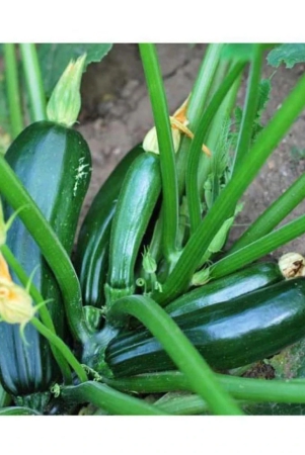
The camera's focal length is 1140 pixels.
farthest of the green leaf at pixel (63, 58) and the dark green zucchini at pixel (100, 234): the green leaf
